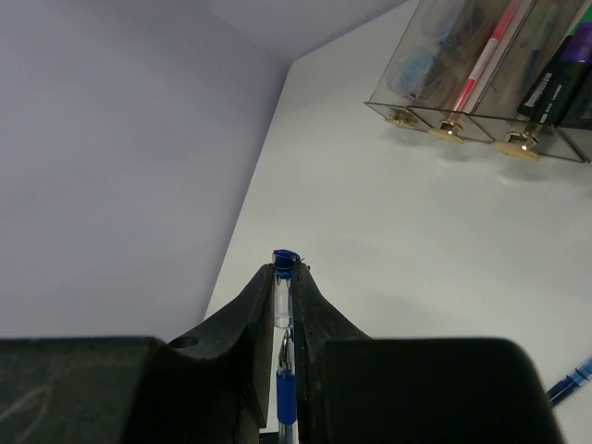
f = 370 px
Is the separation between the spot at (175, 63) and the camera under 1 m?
Yes.
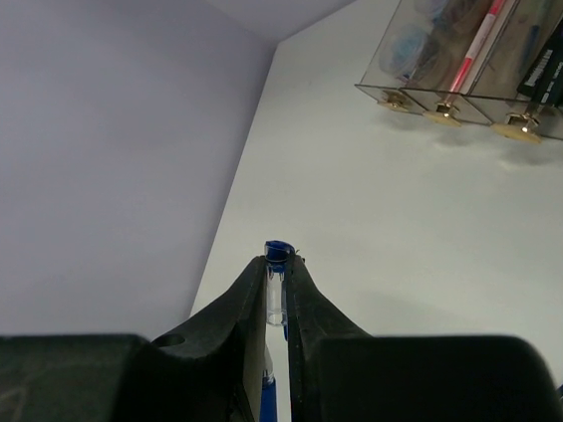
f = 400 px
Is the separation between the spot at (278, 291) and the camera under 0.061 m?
No.
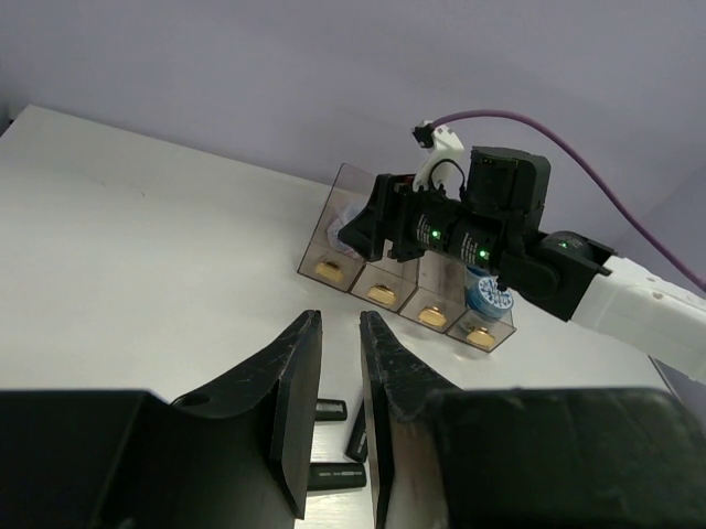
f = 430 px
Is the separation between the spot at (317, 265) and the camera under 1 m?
Yes.
